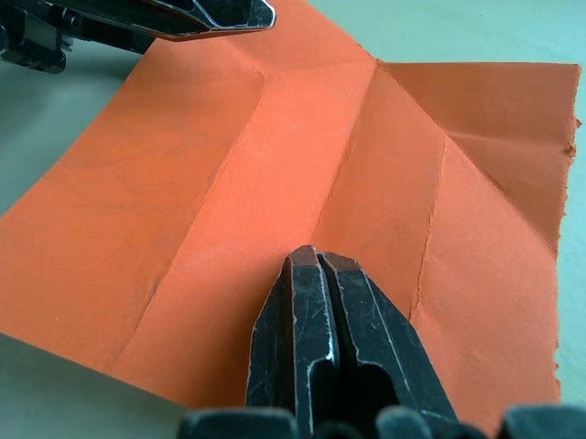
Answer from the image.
**Report the depth value at the spot at pixel [344, 167]. (in cm)**
Roughly 12.5 cm from the viewpoint.

**closer one? the spot at pixel [97, 362] / the sheet near [221, 174]**
That would be the spot at pixel [97, 362].

**I need to know which is nearer the camera, the spot at pixel [42, 103] or the spot at pixel [541, 380].**
Should be the spot at pixel [541, 380].

**Depth reading at the spot at pixel [328, 240] in cm?**
That's 10.9 cm.

**From the camera, how far is the spot at pixel [422, 223] in cm?**
I'd estimate 11.1 cm.

**Need depth of the spot at pixel [450, 262] from the camera. (in cm)**
Its depth is about 10.4 cm.

